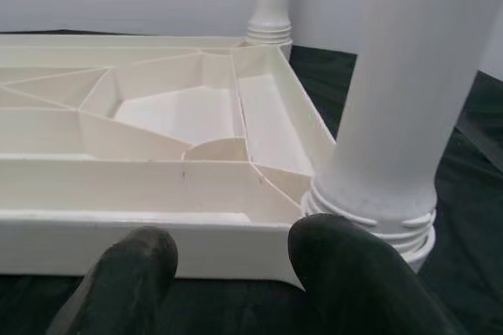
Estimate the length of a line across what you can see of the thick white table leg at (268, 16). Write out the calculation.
True size ≈ 4.6 cm
Edges: (252, 16), (288, 16)
Size in pixels = 288 − 252 = 36 px
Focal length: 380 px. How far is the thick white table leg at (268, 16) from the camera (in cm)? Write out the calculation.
Depth = focal length × true size / size in pixels = 380 × 4.6 / 36 = 48.6 cm
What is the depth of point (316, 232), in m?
0.089
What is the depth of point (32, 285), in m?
0.175
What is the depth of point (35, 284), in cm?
17.5
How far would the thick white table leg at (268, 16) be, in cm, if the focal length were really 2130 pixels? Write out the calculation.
Depth = focal length × true size / size in pixels = 2130 × 4.6 / 36 = 272.2 cm
